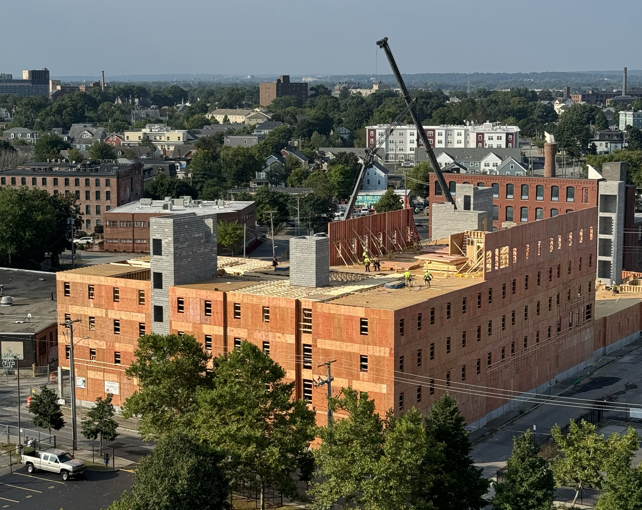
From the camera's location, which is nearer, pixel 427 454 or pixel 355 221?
pixel 427 454

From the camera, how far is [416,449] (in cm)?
4807

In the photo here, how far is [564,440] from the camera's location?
56.2 meters

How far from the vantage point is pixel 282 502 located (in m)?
56.5

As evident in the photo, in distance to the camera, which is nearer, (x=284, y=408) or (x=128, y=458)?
(x=284, y=408)

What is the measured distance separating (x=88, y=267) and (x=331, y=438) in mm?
30367

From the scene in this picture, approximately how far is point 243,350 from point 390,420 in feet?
27.5

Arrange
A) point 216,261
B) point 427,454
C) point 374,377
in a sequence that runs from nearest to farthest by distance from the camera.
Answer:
point 427,454 → point 374,377 → point 216,261

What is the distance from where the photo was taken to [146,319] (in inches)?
2744

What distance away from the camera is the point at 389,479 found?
47954 mm

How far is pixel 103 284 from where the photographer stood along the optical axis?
71.5 m

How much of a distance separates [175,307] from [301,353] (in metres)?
9.99

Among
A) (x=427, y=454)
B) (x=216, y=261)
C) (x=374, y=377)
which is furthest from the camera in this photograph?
(x=216, y=261)

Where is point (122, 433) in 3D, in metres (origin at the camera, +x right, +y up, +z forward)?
(-12.98, -11.71, 68.62)

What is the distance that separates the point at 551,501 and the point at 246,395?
15728 millimetres

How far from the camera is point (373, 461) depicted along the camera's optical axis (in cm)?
4826

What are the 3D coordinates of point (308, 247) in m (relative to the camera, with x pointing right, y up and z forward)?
(-0.80, 0.48, 66.25)

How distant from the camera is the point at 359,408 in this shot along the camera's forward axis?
49430mm

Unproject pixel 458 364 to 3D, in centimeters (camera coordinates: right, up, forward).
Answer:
(849, -680, 6488)

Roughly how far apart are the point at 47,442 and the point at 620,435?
35383 millimetres

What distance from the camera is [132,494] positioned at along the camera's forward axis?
48.7m

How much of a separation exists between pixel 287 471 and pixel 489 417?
20416mm

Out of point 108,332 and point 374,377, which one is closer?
point 374,377
